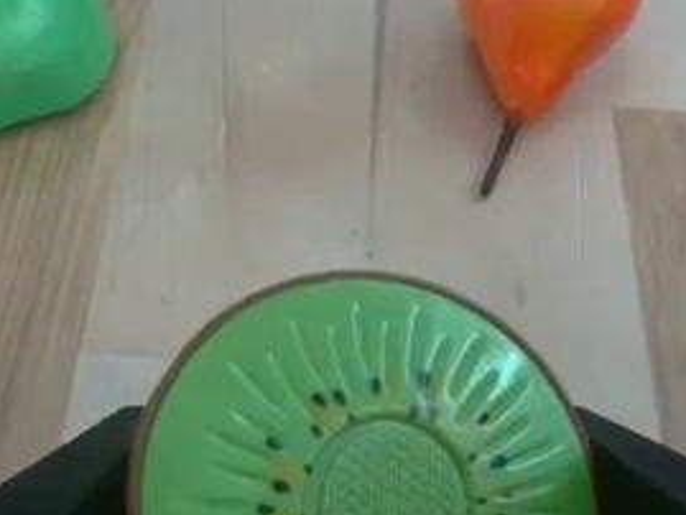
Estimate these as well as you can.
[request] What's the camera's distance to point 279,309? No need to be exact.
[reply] Roughly 0.08 meters
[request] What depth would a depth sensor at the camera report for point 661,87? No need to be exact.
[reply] Roughly 0.16 meters
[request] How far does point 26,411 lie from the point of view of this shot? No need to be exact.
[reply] Roughly 0.12 meters
